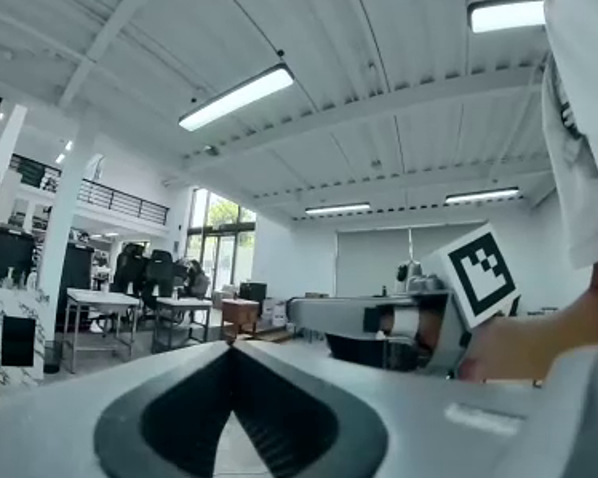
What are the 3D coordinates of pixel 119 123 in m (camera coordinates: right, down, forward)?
(-2.090, -1.435, 2.174)

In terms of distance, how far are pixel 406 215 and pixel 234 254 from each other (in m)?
3.970

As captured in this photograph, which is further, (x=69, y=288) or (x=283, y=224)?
(x=283, y=224)

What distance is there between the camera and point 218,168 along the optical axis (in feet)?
11.921

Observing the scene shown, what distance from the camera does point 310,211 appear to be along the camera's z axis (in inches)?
181.99

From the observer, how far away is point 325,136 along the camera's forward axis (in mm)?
2882

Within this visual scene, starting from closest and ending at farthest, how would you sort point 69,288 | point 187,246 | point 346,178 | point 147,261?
point 69,288, point 147,261, point 346,178, point 187,246

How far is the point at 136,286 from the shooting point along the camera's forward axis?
2648mm

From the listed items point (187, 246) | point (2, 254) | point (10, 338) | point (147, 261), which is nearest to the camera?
point (10, 338)

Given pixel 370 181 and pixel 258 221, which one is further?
pixel 258 221

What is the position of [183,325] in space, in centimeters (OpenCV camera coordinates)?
(-169.7, 136.6, 328.3)

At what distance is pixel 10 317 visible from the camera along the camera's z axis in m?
0.932

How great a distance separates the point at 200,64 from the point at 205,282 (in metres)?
3.759

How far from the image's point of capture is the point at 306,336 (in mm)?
5346

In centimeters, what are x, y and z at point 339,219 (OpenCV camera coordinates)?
(95.5, -44.1, 581.2)

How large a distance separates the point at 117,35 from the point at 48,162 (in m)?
7.051

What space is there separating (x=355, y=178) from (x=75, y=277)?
167.84 inches

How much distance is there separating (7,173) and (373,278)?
7.195 m

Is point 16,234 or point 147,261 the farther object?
point 147,261

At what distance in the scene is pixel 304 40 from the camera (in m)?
1.559

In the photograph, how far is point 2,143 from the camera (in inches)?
46.63

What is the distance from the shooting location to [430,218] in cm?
529.9

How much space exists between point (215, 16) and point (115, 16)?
2.304 ft
